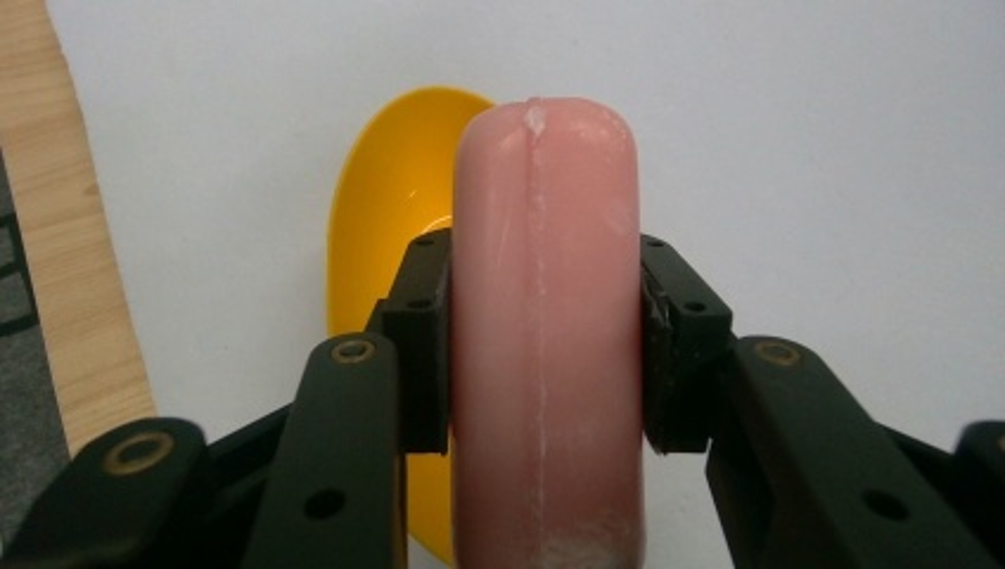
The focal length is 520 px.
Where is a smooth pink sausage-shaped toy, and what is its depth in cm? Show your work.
Position in the image: (546, 330)
Edge pixels: (453, 335), (638, 333)
Size in pixels = sqrt((638 - 453)**2 + (335 - 333)**2) = 185 px
Physical size ~ 2.7 cm
Depth = focal length * physical size / size in pixels = 520 * 2.7 / 185 = 7.6 cm
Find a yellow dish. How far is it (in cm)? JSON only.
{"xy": [392, 205], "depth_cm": 15.2}
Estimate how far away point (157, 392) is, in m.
0.177
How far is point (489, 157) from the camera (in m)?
0.070
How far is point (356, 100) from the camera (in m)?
0.205
